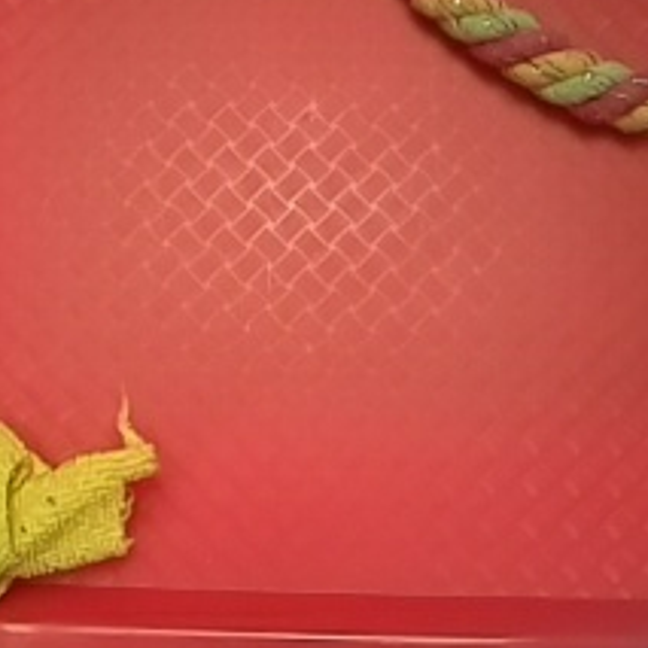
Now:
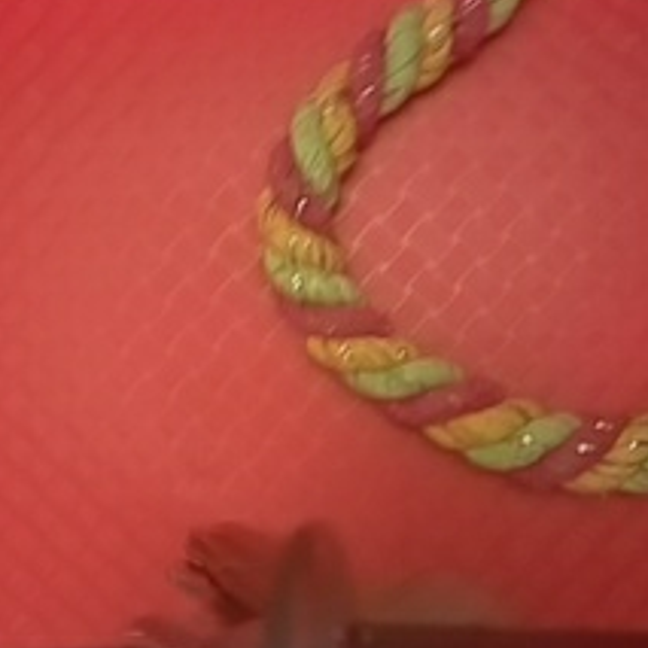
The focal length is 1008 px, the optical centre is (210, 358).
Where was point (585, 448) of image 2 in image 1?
[643, 84]
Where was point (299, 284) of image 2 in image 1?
out of view
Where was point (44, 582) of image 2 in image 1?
[166, 200]
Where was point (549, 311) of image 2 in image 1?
[606, 0]
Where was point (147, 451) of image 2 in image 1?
[268, 91]
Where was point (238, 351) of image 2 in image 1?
[352, 13]
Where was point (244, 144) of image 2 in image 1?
out of view
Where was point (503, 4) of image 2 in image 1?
out of view
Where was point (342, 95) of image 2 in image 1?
out of view
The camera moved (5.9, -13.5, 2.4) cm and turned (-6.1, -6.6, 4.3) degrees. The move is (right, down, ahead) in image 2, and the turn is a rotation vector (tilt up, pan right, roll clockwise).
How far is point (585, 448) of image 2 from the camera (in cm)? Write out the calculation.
Same point in image 1: (643, 84)
Lens distortion: too large to triangulate
Estimated depth ≈ 22.6 cm
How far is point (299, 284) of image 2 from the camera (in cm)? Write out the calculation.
Same point in image 1: out of view, so can't triangulate
Estimated depth ≈ 23.3 cm
